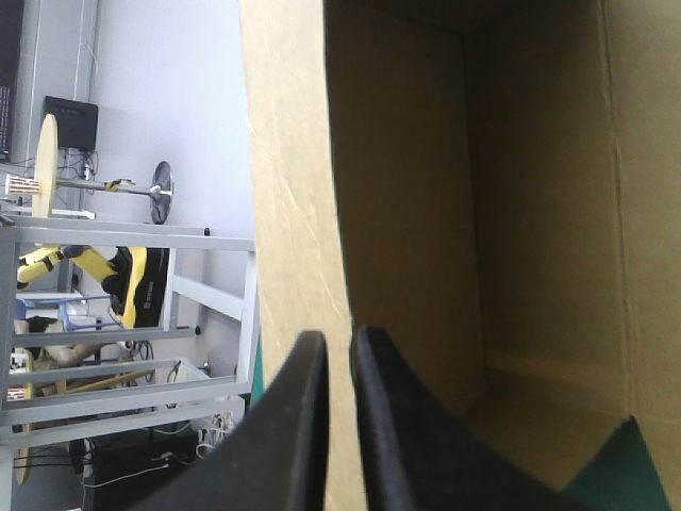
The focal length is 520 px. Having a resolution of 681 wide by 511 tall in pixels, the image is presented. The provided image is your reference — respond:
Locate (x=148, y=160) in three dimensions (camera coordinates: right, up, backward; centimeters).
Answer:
(-142.5, 52.4, -400.6)

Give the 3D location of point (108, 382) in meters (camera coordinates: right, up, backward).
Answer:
(-1.404, -0.944, -3.264)

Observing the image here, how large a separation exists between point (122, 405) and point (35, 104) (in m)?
4.27

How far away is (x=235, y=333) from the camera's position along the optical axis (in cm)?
279.8

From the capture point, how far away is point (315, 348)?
10.4cm

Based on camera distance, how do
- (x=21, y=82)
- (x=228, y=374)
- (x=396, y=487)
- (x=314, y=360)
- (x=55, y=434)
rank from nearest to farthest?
(x=396, y=487) → (x=314, y=360) → (x=55, y=434) → (x=228, y=374) → (x=21, y=82)

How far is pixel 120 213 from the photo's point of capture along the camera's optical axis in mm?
4297

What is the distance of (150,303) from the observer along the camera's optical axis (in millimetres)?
3447

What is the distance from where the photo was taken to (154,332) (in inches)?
128.56

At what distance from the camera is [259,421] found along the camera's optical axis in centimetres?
8.0

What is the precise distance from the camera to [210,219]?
9.813 feet

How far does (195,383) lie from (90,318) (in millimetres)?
2225

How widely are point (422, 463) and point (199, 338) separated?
3.30 m

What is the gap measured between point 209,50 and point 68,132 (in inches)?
104.30

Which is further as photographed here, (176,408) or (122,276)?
(122,276)

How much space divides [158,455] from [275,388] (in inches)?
110.79

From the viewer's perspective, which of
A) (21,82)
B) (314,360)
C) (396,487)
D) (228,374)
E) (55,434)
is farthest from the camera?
(21,82)

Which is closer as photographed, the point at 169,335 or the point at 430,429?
the point at 430,429

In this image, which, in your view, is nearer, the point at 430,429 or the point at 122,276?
the point at 430,429

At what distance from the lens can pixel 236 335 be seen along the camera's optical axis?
9.140 ft

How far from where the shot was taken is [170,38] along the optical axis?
3.81m

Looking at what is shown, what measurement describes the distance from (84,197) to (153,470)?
3.47 meters

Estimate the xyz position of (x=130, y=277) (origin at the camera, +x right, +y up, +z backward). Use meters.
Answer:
(-1.353, -0.316, -3.474)
